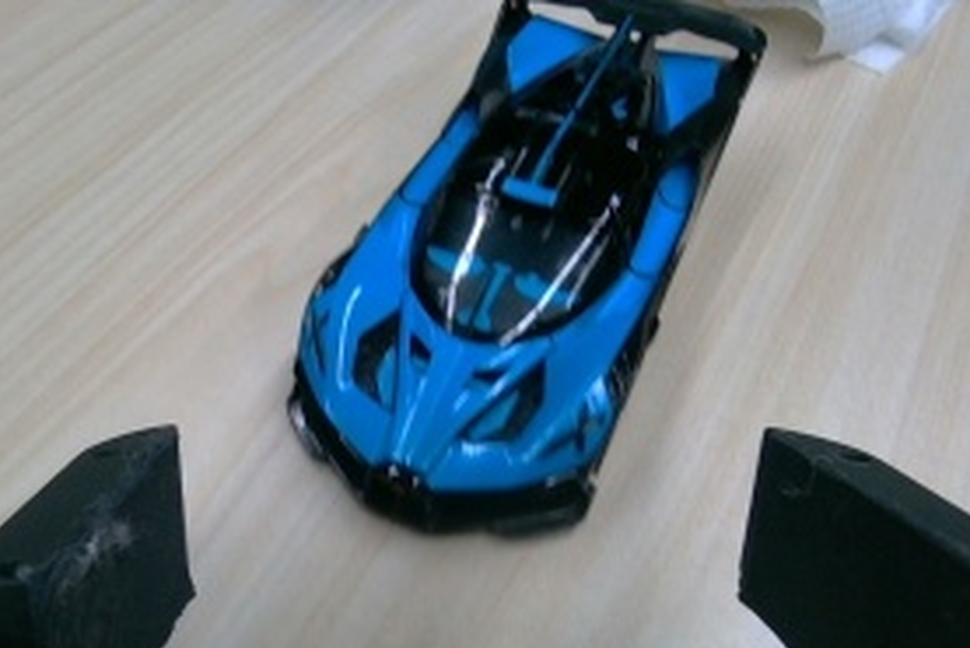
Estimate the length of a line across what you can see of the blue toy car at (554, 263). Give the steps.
True span ≈ 6.2 cm
Endpoints: (389, 199), (660, 304)
Apparent span = √((660 - 389)² + (304 - 199)²) = 291 px
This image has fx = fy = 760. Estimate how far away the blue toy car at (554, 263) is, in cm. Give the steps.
Depth = focal length × true span / apparent span = 760 × 6.2 / 291 = 16.2 cm
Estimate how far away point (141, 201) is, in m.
0.21
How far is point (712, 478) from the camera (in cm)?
15.8
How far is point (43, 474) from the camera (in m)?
0.16
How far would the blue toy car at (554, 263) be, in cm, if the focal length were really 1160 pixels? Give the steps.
Depth = focal length × true span / apparent span = 1160 × 6.2 / 291 = 24.7 cm
